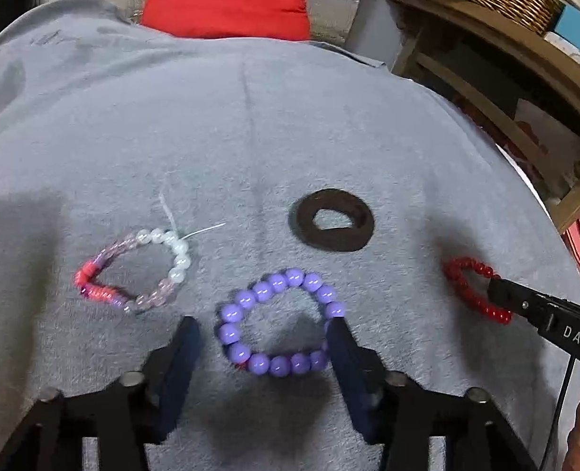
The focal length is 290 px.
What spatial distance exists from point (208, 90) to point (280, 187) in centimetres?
15.9

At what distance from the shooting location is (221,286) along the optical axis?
13.6 centimetres

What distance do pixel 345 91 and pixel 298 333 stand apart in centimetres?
32.1

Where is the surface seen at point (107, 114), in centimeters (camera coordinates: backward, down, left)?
(-20.8, -11.2, 16.1)

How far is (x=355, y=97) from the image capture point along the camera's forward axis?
1.102 ft

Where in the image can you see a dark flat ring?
(331, 220)

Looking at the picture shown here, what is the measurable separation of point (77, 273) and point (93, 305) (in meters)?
0.020

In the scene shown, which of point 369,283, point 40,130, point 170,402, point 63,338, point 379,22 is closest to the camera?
point 170,402

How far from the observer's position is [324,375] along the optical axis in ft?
0.395

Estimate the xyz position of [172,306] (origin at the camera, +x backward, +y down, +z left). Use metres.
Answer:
(-0.125, 0.033, 0.054)

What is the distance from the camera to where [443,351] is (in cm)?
14.0

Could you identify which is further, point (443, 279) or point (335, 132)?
point (335, 132)

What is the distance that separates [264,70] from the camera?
32.8cm

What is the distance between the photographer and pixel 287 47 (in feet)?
1.466

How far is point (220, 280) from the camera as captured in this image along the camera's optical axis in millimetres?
138

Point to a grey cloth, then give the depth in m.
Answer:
(261, 136), 0.222 m

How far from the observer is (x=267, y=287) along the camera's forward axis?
137 millimetres

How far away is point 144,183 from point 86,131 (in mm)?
99

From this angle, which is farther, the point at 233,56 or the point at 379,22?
the point at 379,22

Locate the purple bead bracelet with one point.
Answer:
(278, 324)
